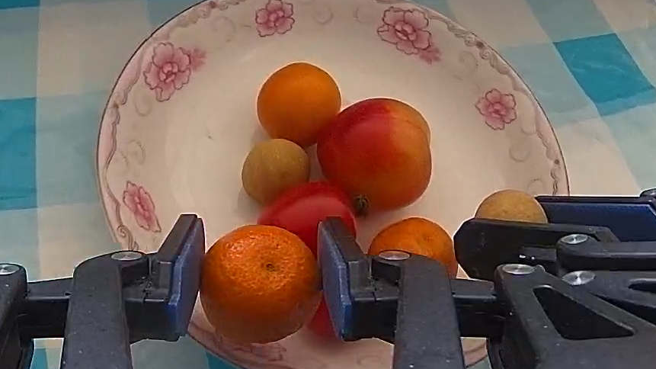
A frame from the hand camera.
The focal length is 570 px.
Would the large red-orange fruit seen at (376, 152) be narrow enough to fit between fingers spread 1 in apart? No.
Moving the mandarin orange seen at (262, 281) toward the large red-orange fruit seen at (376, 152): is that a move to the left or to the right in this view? Right.
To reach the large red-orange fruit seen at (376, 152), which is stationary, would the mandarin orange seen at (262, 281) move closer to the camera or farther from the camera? Farther.
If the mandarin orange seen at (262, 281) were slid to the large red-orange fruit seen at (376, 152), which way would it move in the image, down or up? Up.
